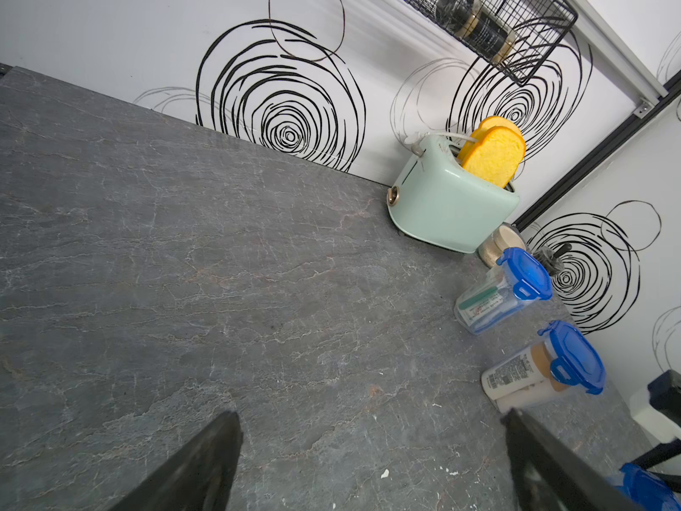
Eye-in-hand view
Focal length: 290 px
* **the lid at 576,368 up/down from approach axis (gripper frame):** down by 180 millimeters
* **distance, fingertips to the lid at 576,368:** 363 millimeters
